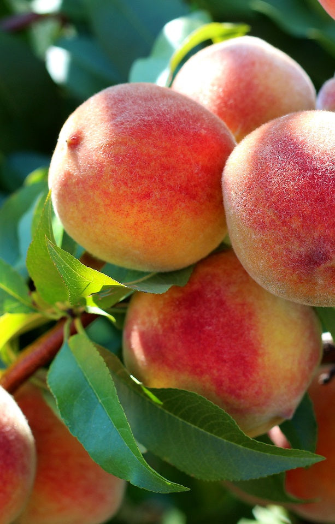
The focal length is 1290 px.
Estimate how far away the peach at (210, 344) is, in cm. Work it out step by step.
Endpoints: (136, 293), (312, 379)
Physical size ≈ 7.3 cm
Apparent size = sqrt((312 - 136)^2 + (379 - 293)^2) = 196 px
Depth = focal length * physical size / apparent size = 1290 * 7.3 / 196 = 48.0 cm
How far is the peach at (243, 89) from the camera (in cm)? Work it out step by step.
Endpoints: (171, 85), (314, 108)
Physical size ≈ 5.7 cm
Apparent size = sqrt((314 - 171)^2 + (108 - 85)^2) = 145 px
Depth = focal length * physical size / apparent size = 1290 * 5.7 / 145 = 50.7 cm
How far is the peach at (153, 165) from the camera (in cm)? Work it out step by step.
Endpoints: (143, 82), (143, 271)
Physical size ≈ 6.8 cm
Apparent size = 271 - 82 = 189 px
Depth = focal length * physical size / apparent size = 1290 * 6.8 / 189 = 46.4 cm
